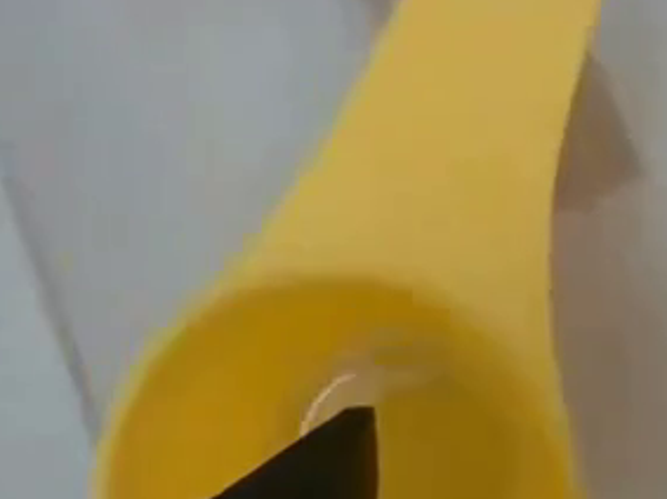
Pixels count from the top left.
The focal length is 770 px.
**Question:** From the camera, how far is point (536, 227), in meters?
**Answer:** Somewhere near 0.115 meters.

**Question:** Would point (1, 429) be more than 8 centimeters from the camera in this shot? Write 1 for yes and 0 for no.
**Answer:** 1

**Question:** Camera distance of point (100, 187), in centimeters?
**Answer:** 18.4 centimeters, roughly.

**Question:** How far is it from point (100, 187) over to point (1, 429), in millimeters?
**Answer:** Close to 61 millimeters.

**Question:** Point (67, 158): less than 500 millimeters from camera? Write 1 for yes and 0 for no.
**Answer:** 1

